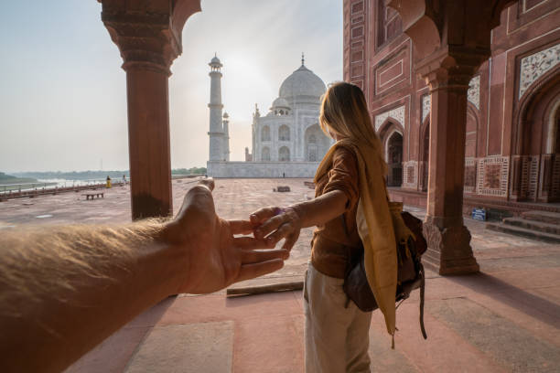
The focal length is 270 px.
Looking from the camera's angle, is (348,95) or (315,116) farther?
(315,116)

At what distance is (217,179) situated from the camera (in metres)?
27.2

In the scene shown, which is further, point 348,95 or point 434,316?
point 434,316

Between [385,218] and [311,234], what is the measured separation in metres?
3.88

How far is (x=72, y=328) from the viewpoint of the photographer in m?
0.37

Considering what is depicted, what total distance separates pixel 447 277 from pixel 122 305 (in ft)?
10.00

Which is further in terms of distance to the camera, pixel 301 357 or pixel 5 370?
pixel 301 357

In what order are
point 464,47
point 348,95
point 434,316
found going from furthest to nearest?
point 464,47 > point 434,316 > point 348,95

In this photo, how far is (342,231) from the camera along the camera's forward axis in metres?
1.02

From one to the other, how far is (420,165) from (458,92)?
641 cm

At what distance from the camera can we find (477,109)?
22.2 feet

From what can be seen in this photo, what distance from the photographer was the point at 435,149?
9.75 ft

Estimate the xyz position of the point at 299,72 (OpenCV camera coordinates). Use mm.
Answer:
(2775, -16068, 37594)

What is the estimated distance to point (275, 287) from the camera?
2.36 metres

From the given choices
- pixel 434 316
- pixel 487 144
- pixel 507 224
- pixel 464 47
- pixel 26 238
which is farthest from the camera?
pixel 487 144

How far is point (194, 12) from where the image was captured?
2473 mm

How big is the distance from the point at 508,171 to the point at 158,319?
24.7 ft

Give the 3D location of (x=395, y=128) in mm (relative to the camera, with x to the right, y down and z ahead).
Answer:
(4438, -2228, 10219)

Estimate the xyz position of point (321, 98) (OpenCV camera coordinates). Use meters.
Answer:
(0.18, -0.39, 1.17)

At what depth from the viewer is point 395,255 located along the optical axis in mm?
956

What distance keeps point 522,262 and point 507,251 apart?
23.0 inches

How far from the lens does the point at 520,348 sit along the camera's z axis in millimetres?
1569

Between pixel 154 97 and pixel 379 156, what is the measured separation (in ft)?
6.42
